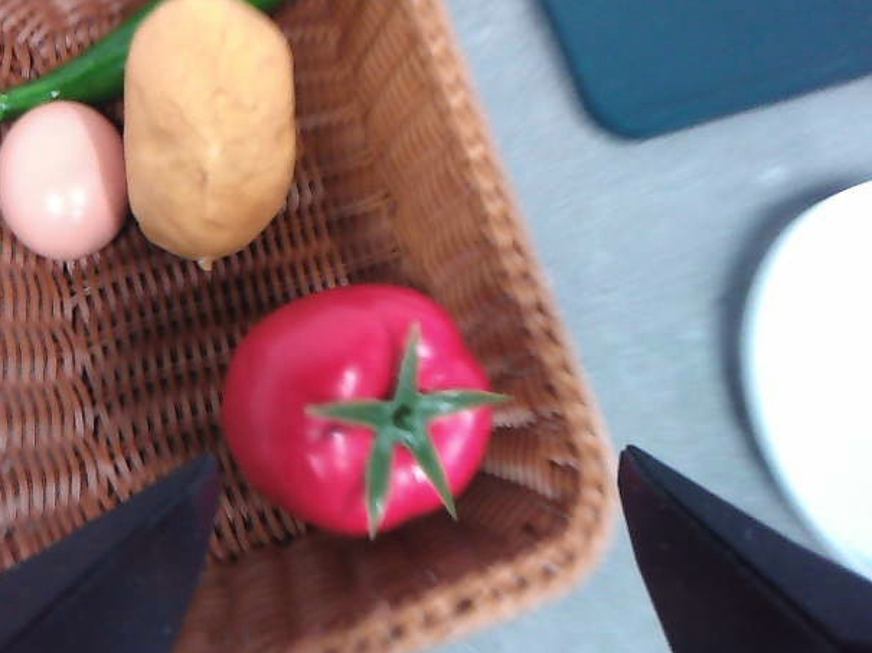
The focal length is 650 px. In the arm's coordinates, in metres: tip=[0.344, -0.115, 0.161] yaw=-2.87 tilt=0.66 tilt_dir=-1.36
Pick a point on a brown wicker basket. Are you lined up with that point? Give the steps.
Brown wicker basket: at (518, 267)
Spot straight below the gripper: (415, 484)
Gap right in the picture ≈ 0.035 m
Gap up in the picture ≈ 0.070 m
Picture right, in the arm's axes = (cos(yaw), sin(yaw)) = (cos(-2.87), sin(-2.87)) = (-0.963, -0.268)
Picture up, in the arm's axes = (-sin(yaw), cos(yaw)) = (0.268, -0.963)
Move = gap right × picture right + gap up × picture up = 0.035 × (-0.963, -0.268) + 0.070 × (0.268, -0.963) = (-0.015, -0.077) m
Goal = tip + move = (0.344, -0.115) + (-0.015, -0.077) = (0.329, -0.192) m
Distance to move = √((-0.015)² + (-0.077)²) = 0.078 m
Lined up (within 0.02 m)? 0.078 ≥ 0.02, so no
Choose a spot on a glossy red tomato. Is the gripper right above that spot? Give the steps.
Glossy red tomato: at (359, 405)
Spot straight below the gripper: (415, 484)
Gap right in the picture ≈ -0.016 m
Gap up in the picture ≈ 0.021 m
Picture right, in the arm's axes = (cos(yaw), sin(yaw)) = (cos(-2.87), sin(-2.87)) = (-0.963, -0.268)
Picture up, in the arm's axes = (-sin(yaw), cos(yaw)) = (0.268, -0.963)
Move = gap right × picture right + gap up × picture up = -0.016 × (-0.963, -0.268) + 0.021 × (0.268, -0.963) = (0.021, -0.016) m
Goal = tip + move = (0.344, -0.115) + (0.021, -0.016) = (0.365, -0.131) m
Distance to move = √(0.021² + (-0.016)²) = 0.026 m
Lined up (within 0.02 m)? 0.026 ≥ 0.02, so no
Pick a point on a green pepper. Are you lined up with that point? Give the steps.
Green pepper: at (91, 75)
Spot straight below the gripper: (415, 484)
Gap right in the picture ≈ -0.121 m
Gap up in the picture ≈ 0.153 m
Picture right, in the arm's axes = (cos(yaw), sin(yaw)) = (cos(-2.87), sin(-2.87)) = (-0.963, -0.268)
Picture up, in the arm's axes = (-sin(yaw), cos(yaw)) = (0.268, -0.963)
Move = gap right × picture right + gap up × picture up = -0.121 × (-0.963, -0.268) + 0.153 × (0.268, -0.963) = (0.158, -0.115) m
Goal = tip + move = (0.344, -0.115) + (0.158, -0.115) = (0.502, -0.230) m
Distance to move = √(0.158² + (-0.115)²) = 0.195 m
Lined up (within 0.02 m)? 0.195 ≥ 0.02, so no
